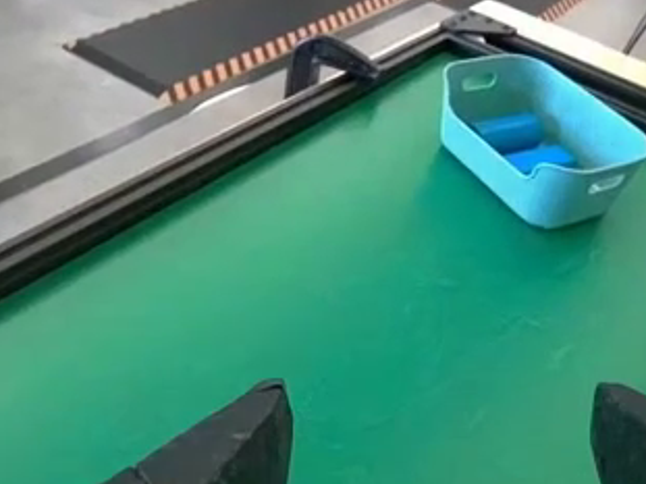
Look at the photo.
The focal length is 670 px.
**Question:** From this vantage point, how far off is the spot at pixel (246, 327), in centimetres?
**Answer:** It's roughly 38.4 cm from the lens.

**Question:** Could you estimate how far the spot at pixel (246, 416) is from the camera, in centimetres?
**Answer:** I'd estimate 9.1 cm.

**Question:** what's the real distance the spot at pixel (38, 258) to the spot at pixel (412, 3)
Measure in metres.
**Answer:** About 3.073 m, straight-line.

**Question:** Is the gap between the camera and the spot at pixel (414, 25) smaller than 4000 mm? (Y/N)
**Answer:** Y

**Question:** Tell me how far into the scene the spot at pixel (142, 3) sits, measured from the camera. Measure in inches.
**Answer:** Approximately 114.4 in.

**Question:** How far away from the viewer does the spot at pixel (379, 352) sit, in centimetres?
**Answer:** It's about 37.8 cm away.

